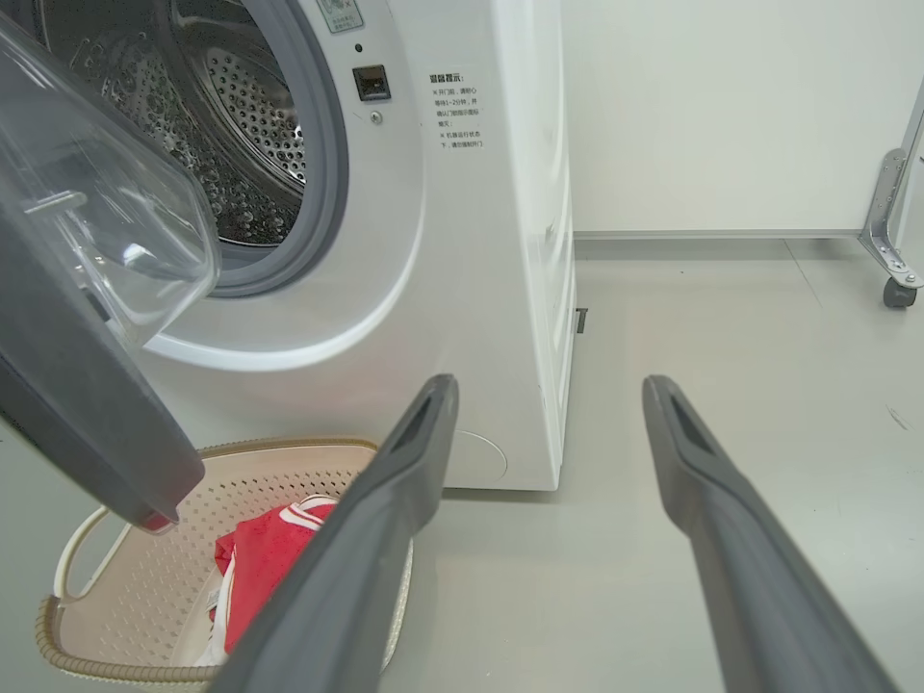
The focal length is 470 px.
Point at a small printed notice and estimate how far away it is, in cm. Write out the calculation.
Pixel: (456, 94)
Edge pixels: (431, 112), (482, 109)
Size in the image = sqrt((482 - 431)**2 + (112 - 109)**2) = 51 px
True size ~ 3.3 cm
Depth = focal length * true size / size in the image = 470 * 3.3 / 51 = 30.4 cm
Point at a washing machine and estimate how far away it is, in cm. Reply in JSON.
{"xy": [358, 116], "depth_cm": 33.0}
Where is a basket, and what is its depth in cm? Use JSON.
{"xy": [122, 633], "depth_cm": 41.6}
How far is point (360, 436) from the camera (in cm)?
52.5
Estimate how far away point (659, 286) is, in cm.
96.5
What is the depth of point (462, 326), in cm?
41.5
